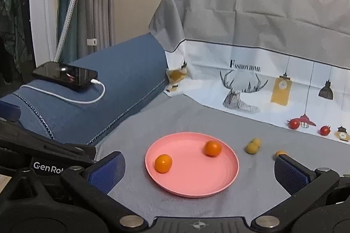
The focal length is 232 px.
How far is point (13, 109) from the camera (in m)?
0.19
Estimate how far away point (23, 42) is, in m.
1.55
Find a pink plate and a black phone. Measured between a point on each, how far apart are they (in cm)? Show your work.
Pink plate: pixel (196, 177), depth ≈ 46.1 cm
Black phone: pixel (65, 74), depth ≈ 45.9 cm
Gap in the image plane ≈ 37.1 cm
Depth gap = 46.1 - 45.9 = 0.2 cm
Total distance = √(gap in the image plane² + depth gap²) = √(37.1² + 0.2²) = 37.1 cm
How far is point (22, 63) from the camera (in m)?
1.59
